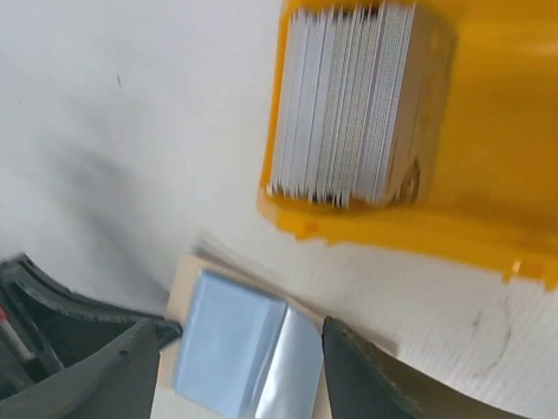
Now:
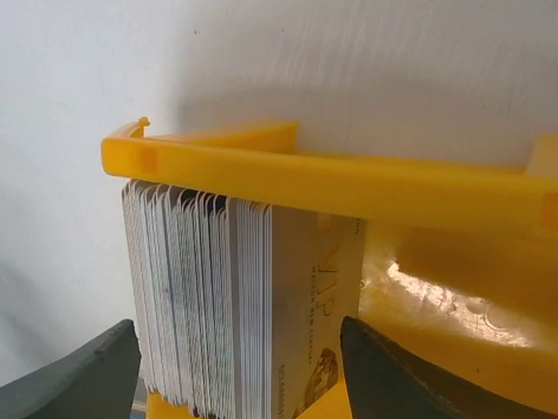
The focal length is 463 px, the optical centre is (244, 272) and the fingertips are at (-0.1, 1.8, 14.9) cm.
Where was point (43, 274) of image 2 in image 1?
[143, 165]
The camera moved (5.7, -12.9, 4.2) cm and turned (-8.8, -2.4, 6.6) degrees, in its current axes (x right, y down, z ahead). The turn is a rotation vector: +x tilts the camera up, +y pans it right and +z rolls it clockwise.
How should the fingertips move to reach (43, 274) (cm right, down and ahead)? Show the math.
Match in image 1: (143, 165)
Lens distortion: small
Corrected for the turn = (143, 165) rotated by (8.8, 2.4, -6.6) degrees = (143, 100)
Parallax in y = 100 - 274 = -174 px
Pixels from centre = 100 - 272 = -172 px
Depth = (focal length * move down - pixels from centre * move ahead) / parallax = (463 * (-12.9) - (-172) * 4.2) / (-174) = (-5972.7 - (-722.4)) / (-174) = -5250.3 / (-174) = 30.2 cm
Right of the camera ~ -13.3 cm
Down from the camera ~ 0.1 cm
Offset = (right, down, depth) - fingertips = (-13.3, 0.1, 30.2) - (-0.1, 1.8, 14.9) = (-13.2, -1.7, 15.3) cm
Between the fingers? no
